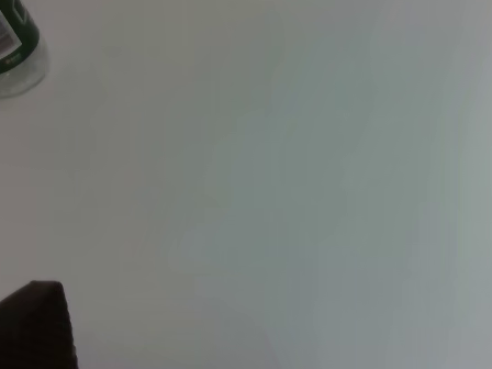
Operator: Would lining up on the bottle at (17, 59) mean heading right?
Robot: No.
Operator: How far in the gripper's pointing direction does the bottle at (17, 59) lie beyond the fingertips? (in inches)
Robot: 14.2 inches.
